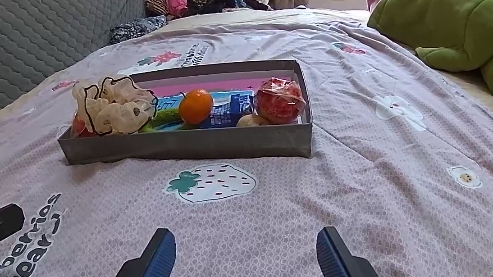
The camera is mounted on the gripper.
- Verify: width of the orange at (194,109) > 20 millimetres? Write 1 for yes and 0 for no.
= 1
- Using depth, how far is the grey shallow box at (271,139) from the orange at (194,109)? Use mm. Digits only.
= 86
